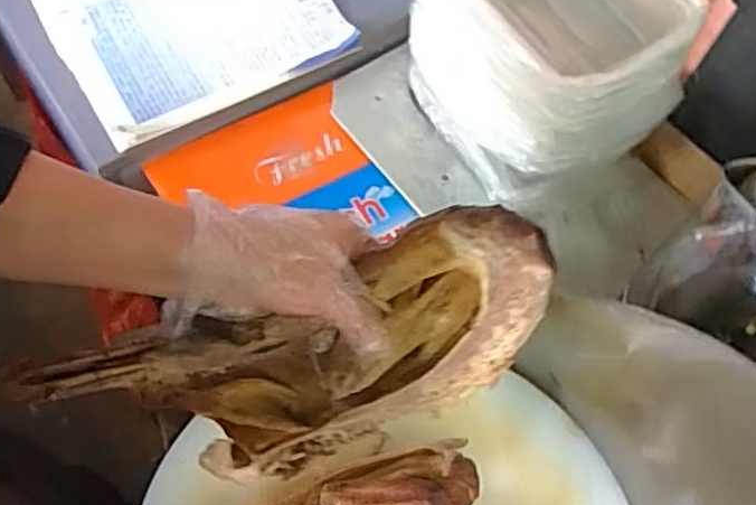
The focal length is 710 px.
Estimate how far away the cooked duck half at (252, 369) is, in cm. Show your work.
Opposite edges: (32, 400), (512, 211)
True size ≈ 30.3 cm
Size in pixels = sqrt((512 - 32)^2 + (400 - 211)^2) = 516 px
Distance from the camera = focal length * true size / size in pixels = 710 * 30.3 / 516 = 41.7 cm
